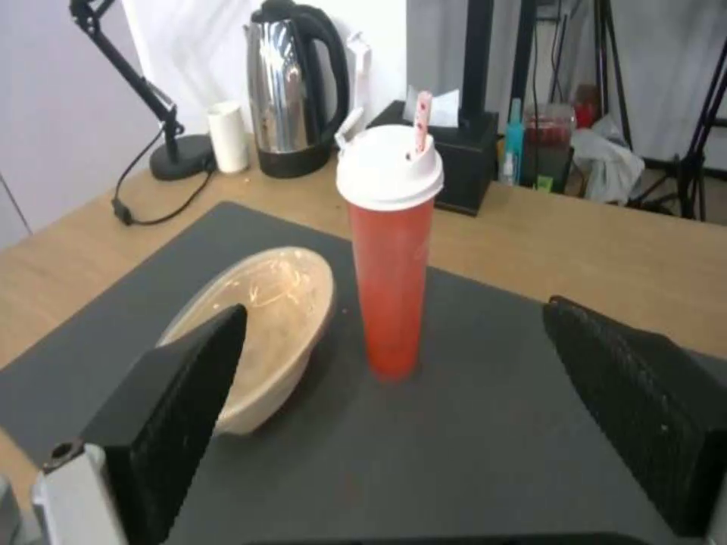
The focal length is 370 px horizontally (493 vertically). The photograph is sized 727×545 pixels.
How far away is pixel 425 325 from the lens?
0.455 m

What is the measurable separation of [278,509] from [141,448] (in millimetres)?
280

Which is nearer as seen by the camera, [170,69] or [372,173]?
[372,173]

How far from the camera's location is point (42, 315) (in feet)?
1.668

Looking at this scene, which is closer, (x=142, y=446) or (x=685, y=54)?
(x=142, y=446)

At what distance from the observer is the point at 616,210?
61.1cm

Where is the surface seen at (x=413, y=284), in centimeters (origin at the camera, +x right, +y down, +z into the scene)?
(4.4, 0.5, 33.9)

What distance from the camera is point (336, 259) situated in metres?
0.554

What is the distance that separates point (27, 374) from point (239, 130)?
45.9 cm

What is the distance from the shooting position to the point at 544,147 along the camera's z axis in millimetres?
1111

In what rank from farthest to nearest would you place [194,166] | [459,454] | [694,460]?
[194,166] → [459,454] → [694,460]

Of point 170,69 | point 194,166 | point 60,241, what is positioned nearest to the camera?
point 60,241

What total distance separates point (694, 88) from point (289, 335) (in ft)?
10.240

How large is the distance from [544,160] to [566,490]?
0.953m

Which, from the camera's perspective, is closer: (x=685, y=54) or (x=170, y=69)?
(x=170, y=69)

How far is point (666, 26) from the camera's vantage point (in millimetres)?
2324

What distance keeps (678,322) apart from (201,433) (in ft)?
1.782

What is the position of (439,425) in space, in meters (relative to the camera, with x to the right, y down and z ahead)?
(0.073, 0.109, 0.365)

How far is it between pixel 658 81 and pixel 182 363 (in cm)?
327.8

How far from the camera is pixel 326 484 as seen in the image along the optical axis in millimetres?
333

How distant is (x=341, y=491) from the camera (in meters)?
0.327

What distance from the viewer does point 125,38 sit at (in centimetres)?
100.4

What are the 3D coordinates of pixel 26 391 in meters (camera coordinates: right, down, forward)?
(-0.391, 0.097, 0.419)
